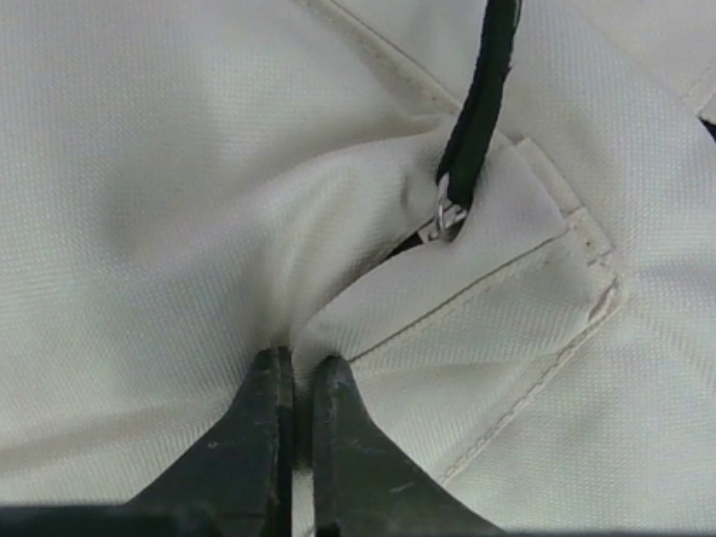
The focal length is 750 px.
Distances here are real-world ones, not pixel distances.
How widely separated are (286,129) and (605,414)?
93 millimetres

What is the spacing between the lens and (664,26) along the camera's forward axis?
0.549 ft

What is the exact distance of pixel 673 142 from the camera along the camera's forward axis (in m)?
0.159

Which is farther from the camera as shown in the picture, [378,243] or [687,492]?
[687,492]

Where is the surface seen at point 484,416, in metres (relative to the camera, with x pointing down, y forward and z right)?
(0.033, 0.168, 0.028)

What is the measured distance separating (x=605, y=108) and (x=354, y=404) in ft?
0.282

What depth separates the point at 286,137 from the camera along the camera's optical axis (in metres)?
0.155

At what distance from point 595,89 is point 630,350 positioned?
0.056 meters

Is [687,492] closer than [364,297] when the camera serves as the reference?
No

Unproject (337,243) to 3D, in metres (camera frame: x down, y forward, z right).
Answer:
(-0.005, 0.149, -0.004)

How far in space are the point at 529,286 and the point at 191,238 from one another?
0.069m

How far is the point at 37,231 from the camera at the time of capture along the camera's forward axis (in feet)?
0.484

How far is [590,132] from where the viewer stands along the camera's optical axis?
0.158 metres

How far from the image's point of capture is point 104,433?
153mm

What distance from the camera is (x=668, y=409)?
0.167m

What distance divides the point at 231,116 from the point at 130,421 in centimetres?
6.7

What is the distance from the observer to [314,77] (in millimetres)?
160

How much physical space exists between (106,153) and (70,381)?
48 millimetres

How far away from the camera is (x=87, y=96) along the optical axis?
0.152m

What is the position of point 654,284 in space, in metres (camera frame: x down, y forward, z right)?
(0.004, 0.162, 0.062)
